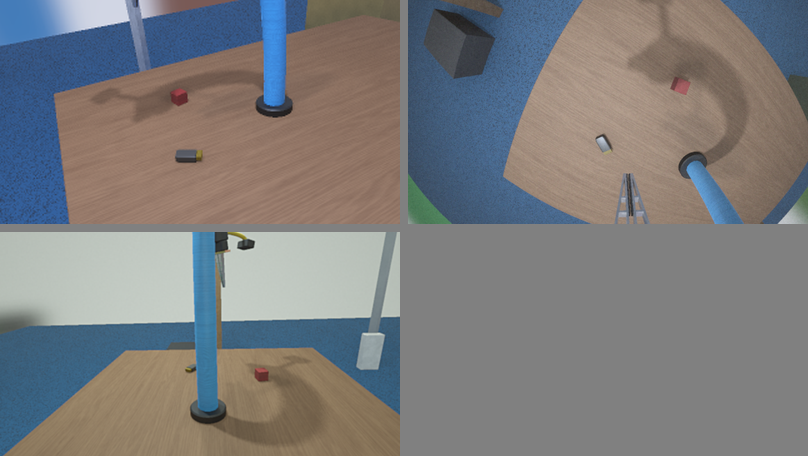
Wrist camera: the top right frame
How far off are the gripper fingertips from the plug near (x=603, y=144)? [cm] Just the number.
29.3
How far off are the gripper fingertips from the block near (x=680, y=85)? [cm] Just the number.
29.2
